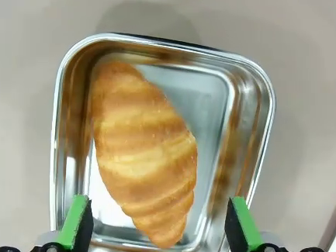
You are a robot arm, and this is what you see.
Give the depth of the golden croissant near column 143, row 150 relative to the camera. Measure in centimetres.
about 17.0 cm

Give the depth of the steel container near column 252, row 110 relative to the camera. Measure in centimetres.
about 17.7 cm

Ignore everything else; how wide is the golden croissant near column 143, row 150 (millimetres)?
about 68 mm

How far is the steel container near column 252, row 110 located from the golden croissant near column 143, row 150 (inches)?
about 3.0 in

